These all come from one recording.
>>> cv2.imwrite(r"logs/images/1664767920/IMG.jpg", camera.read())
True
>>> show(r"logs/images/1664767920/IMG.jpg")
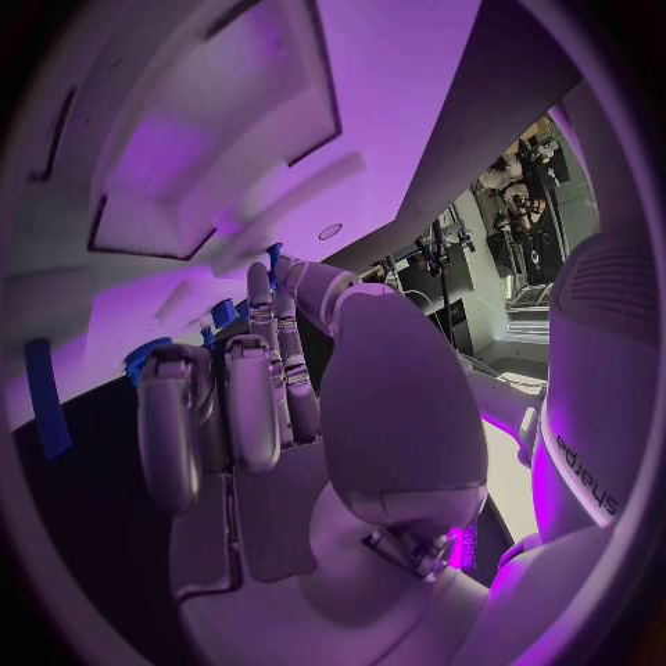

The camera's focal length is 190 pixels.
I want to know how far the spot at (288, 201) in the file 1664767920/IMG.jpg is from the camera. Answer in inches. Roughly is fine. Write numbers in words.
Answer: three inches
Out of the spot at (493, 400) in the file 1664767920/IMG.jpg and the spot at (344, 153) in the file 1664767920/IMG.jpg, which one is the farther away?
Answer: the spot at (493, 400) in the file 1664767920/IMG.jpg
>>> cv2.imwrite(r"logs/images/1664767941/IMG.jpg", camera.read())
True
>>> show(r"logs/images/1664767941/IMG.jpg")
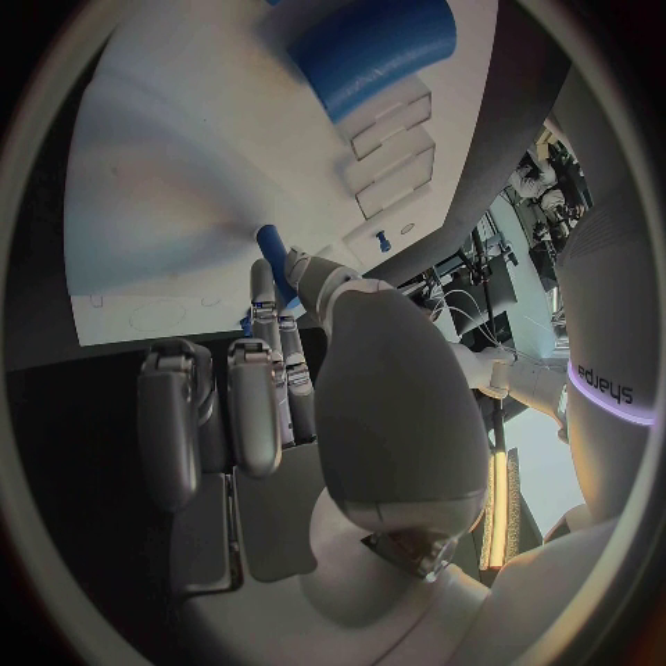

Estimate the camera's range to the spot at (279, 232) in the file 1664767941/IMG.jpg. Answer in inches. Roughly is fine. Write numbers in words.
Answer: six inches
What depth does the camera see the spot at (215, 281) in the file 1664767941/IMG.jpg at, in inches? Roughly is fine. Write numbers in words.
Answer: six inches
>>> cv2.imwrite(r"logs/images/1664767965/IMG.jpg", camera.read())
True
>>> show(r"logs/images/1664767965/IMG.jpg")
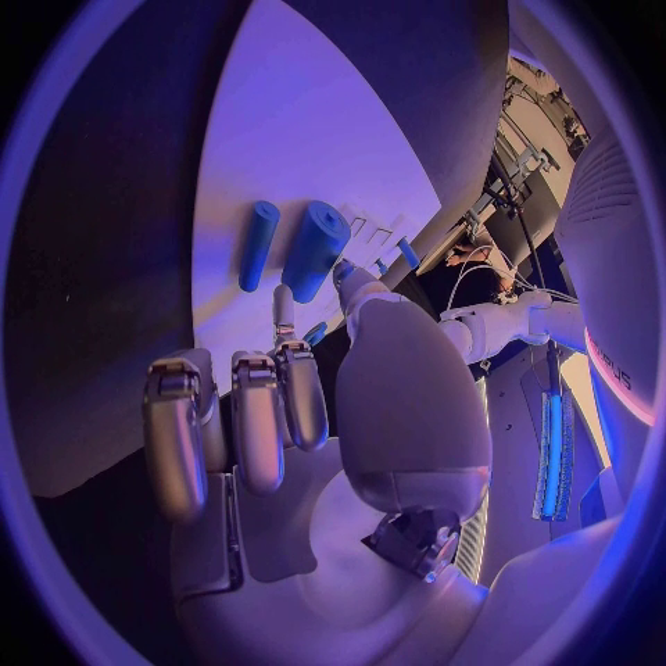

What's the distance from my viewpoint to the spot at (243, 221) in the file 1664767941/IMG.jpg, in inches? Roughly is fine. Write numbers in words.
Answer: five inches
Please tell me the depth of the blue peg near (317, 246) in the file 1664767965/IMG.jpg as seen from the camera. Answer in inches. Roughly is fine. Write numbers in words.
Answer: four inches
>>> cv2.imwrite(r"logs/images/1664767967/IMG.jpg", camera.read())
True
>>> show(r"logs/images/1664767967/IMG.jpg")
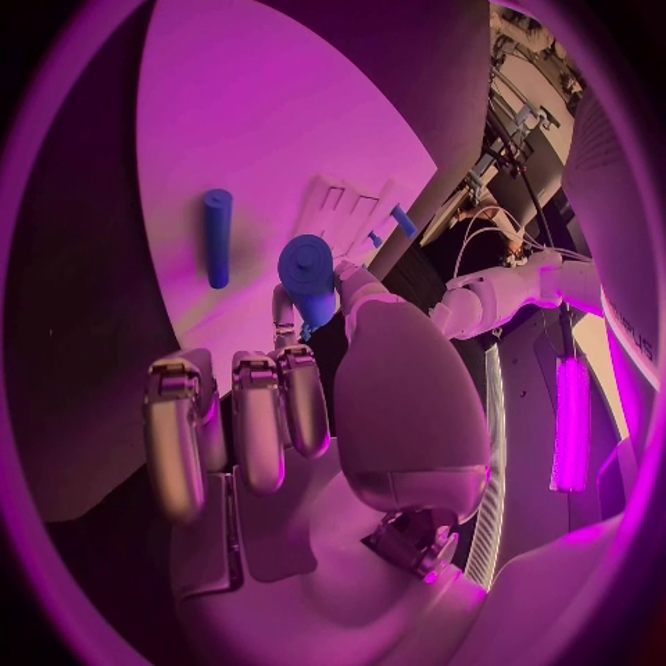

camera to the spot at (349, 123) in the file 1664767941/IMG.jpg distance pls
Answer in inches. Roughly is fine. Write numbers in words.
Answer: three inches
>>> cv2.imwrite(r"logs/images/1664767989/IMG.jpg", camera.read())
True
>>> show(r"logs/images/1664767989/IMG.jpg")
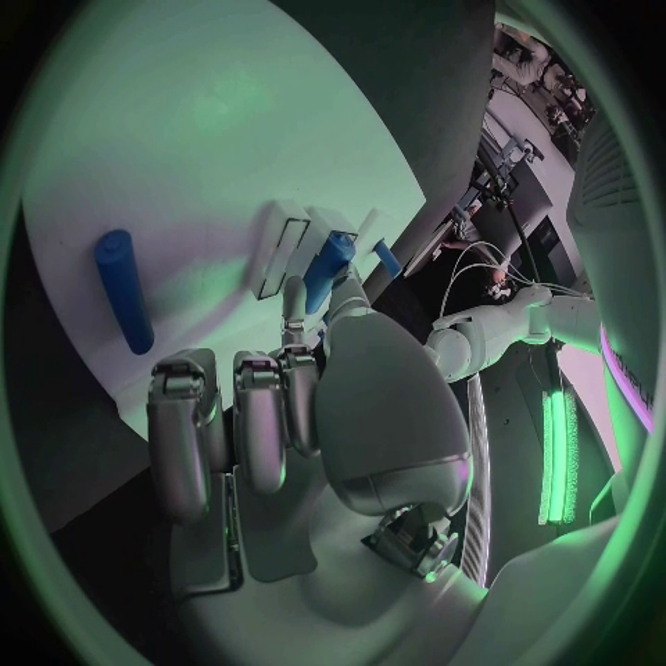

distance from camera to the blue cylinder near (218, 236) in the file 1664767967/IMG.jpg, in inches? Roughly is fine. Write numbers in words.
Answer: three inches
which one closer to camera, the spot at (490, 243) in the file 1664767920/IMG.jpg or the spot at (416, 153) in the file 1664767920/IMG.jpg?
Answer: the spot at (416, 153) in the file 1664767920/IMG.jpg
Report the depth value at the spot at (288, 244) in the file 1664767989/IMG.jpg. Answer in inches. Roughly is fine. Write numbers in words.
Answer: four inches
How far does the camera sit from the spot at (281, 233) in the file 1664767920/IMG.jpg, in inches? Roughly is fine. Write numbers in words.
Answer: four inches
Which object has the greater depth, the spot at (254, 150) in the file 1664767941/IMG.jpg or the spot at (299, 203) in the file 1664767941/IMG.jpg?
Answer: the spot at (299, 203) in the file 1664767941/IMG.jpg
